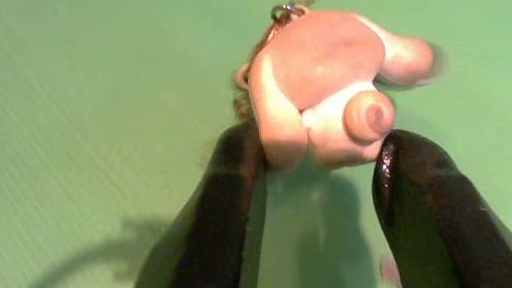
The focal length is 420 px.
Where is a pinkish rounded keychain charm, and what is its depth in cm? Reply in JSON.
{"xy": [321, 85], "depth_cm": 9.5}
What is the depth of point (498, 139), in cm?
18.8
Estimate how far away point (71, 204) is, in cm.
17.1
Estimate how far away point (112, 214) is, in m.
0.169
